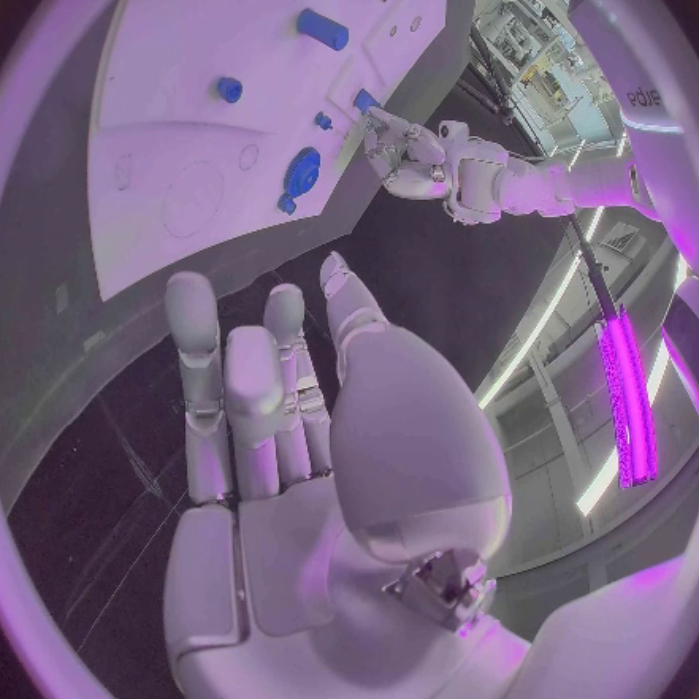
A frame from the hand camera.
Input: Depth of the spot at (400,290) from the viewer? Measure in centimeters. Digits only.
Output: 113
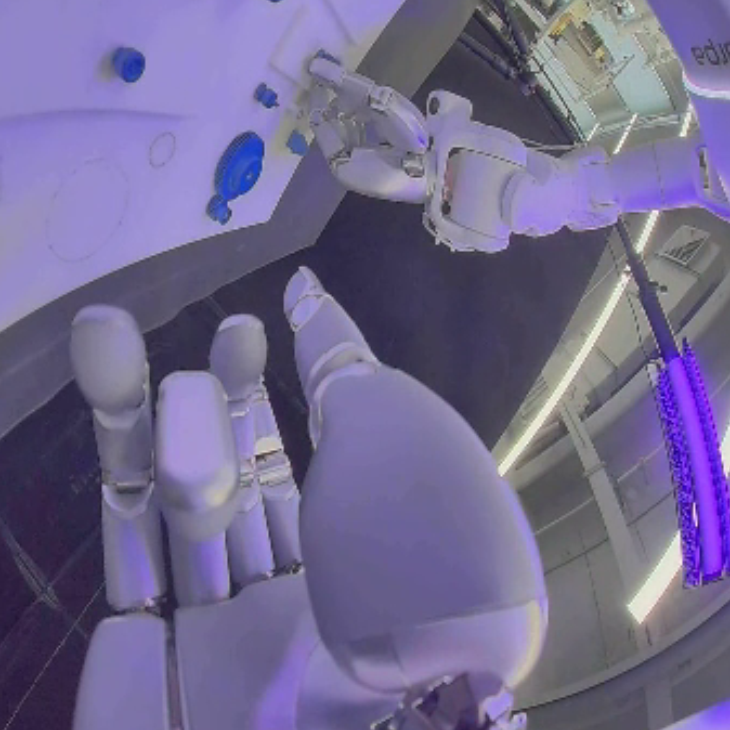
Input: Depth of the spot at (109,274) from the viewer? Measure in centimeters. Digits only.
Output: 18
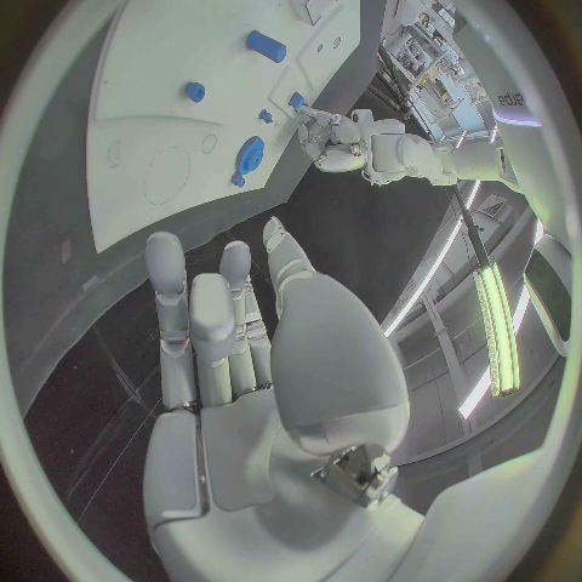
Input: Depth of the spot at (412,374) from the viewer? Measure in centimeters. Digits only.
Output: 170
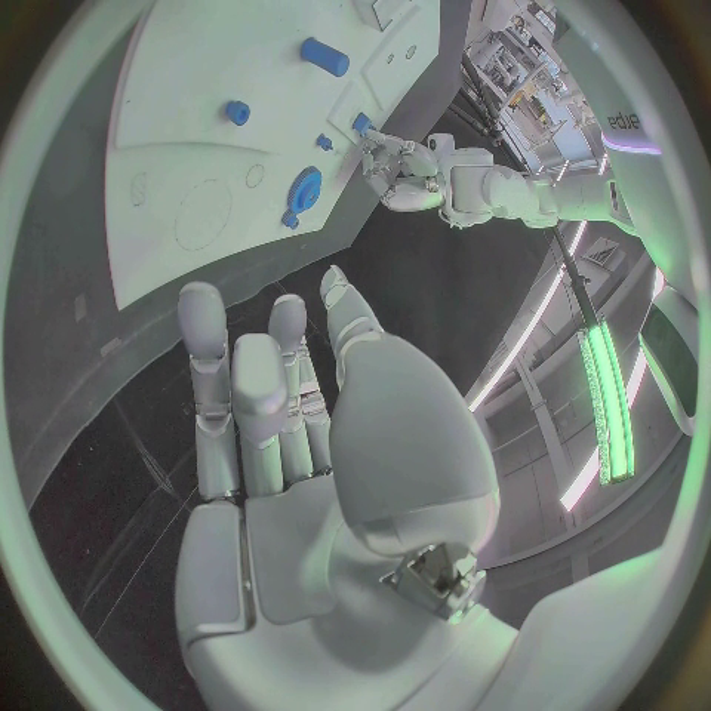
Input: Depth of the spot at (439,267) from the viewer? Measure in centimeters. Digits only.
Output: 102
